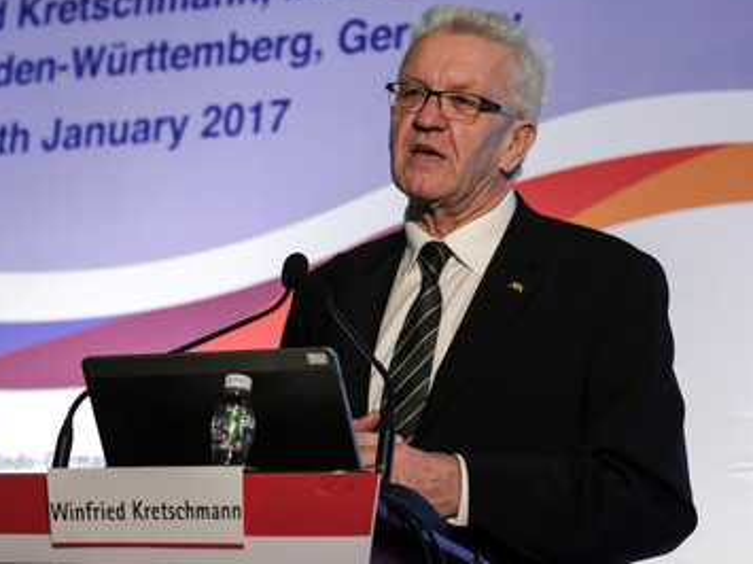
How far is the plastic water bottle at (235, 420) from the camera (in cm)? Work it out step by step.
Edges: (236, 373), (230, 466)
Physical size across the view ≈ 12.6 cm
Apparent size = √((236 − 230)² + (466 − 373)²) = 93 px
Focal length ≈ 3400 px
Depth = focal length × physical size / apparent size = 3400 × 12.6 / 93 = 460.6 cm
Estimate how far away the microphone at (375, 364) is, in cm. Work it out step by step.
Edges: (330, 284), (390, 484)
Physical size across the view ≈ 28.4 cm
Apparent size = √((390 − 330)² + (484 − 284)²) = 209 px
Depth = focal length × physical size / apparent size = 3400 × 28.4 / 209 = 462.0 cm
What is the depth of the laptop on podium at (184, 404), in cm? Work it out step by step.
Edges: (94, 420), (351, 411)
Physical size across the view ≈ 35.4 cm
Apparent size = √((351 − 94)² + (420 − 411)²) = 257 px
Depth = focal length × physical size / apparent size = 3400 × 35.4 / 257 = 468.3 cm
